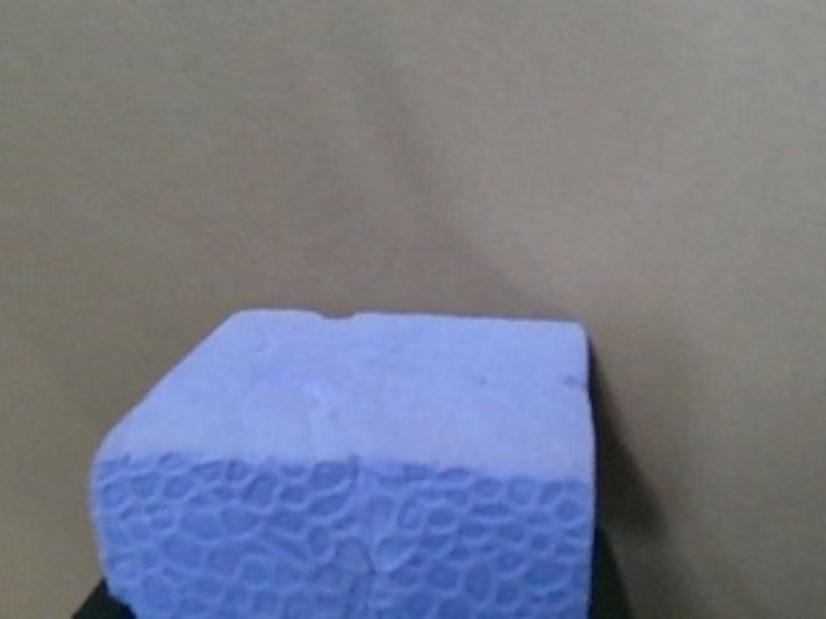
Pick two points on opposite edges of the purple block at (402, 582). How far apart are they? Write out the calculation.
Real span ≈ 5.7 cm
Edge pixels: (110, 582), (587, 582)
Apparent span = 587 - 110 = 477 px
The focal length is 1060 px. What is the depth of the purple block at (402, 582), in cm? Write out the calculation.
Distance from the camera = focal length * real span / apparent span = 1060 * 5.7 / 477 = 12.7 cm
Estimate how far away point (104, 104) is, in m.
0.177
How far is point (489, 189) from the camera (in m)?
0.170
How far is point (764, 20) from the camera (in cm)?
16.0
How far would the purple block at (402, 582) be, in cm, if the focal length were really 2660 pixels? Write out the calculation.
Distance from the camera = focal length * real span / apparent span = 2660 * 5.7 / 477 = 31.8 cm
